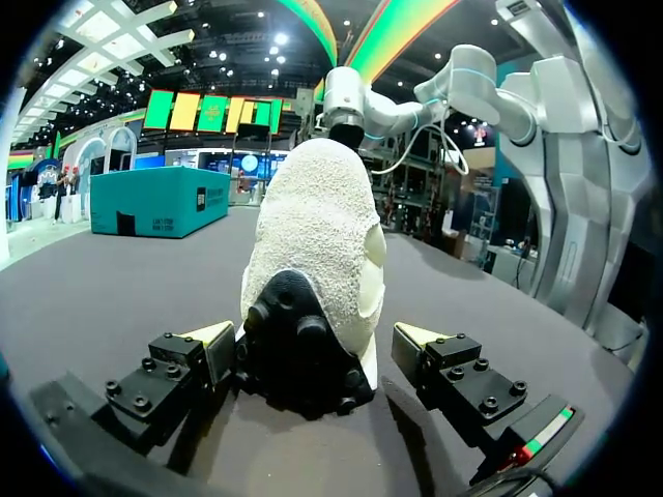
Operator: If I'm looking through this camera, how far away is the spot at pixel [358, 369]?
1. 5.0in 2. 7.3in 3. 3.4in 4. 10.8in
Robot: 3
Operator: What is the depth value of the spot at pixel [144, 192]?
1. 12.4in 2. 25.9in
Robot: 1
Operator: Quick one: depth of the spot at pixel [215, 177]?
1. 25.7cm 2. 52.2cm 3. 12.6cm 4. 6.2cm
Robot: 2
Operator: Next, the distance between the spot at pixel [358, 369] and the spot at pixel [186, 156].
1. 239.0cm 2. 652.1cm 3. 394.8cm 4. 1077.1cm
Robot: 2
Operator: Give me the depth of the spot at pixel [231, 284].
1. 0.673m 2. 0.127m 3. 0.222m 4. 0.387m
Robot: 3
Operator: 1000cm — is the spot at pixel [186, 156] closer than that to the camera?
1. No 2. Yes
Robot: 2
